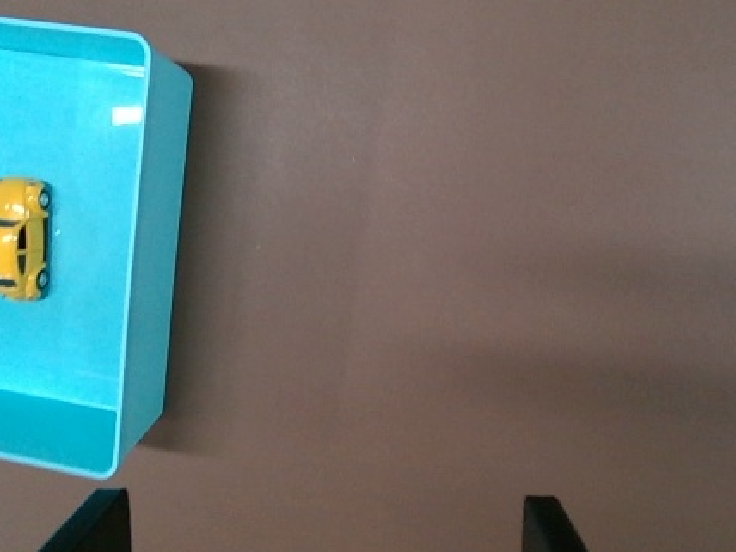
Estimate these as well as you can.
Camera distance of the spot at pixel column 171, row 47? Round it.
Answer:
Somewhere near 54 cm.
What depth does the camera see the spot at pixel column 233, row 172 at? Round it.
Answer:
I'd estimate 55 cm.
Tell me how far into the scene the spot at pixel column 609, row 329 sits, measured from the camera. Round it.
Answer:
About 53 cm from the camera.
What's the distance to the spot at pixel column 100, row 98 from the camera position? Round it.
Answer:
Depth: 55 cm.
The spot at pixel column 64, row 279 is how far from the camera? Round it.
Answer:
59 cm, roughly.
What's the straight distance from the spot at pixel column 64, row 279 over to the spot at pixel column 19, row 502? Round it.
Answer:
Close to 22 cm.
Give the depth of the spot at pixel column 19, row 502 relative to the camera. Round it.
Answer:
Around 62 cm.
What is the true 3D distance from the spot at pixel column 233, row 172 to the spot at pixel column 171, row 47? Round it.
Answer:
approx 11 cm
